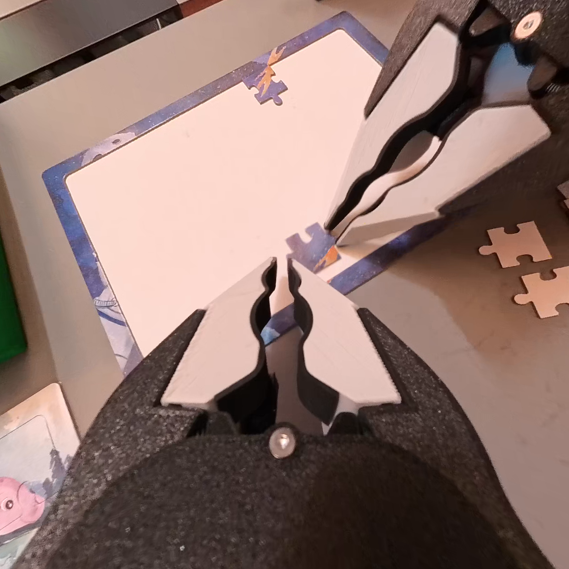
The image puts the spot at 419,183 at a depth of 11.4cm.
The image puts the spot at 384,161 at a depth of 12.8cm.
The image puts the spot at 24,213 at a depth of 19.6cm.
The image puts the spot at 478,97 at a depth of 11.2cm.
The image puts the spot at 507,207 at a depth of 16.7cm.
